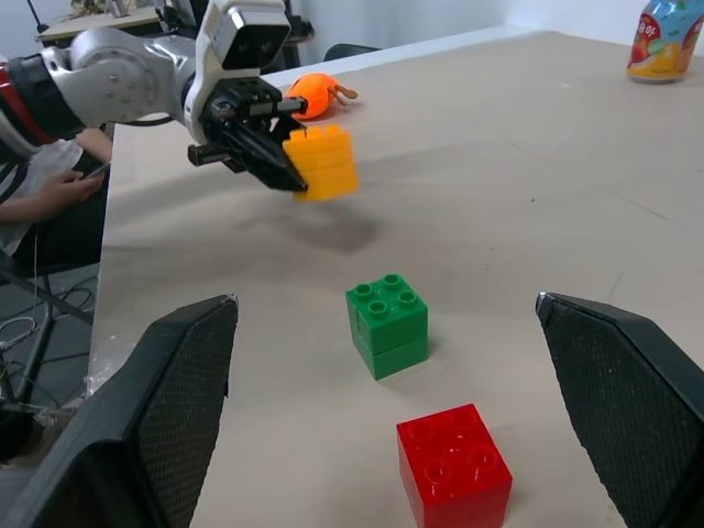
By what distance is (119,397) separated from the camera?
0.202 feet

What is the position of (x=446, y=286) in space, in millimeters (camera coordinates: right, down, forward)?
(62, 15, 264)

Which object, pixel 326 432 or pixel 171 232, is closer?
pixel 326 432

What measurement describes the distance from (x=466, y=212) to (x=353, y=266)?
0.10 meters

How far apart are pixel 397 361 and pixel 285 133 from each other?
20.5 cm

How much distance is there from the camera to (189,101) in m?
0.31

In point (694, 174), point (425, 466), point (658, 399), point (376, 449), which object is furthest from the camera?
point (694, 174)

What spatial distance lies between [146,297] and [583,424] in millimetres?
279

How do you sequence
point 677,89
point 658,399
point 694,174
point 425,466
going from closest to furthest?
point 658,399 → point 425,466 → point 694,174 → point 677,89

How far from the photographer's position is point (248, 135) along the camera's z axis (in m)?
0.29

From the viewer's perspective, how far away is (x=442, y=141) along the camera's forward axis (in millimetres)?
454

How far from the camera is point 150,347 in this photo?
0.234 ft

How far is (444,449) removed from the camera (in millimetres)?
143

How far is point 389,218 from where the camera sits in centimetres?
33.9

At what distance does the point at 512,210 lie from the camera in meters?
0.33

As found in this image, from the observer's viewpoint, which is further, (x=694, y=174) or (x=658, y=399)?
(x=694, y=174)

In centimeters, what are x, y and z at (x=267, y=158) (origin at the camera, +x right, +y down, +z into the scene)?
(-4.7, -6.4, 27.2)

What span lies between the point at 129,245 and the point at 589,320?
1.154ft

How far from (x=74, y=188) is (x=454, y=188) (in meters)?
0.96

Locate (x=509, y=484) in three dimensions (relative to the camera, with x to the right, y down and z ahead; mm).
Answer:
(52, 70, 134)

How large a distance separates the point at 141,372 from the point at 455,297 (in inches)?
8.37

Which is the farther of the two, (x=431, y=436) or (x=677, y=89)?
(x=677, y=89)

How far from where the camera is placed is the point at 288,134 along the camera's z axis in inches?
13.24
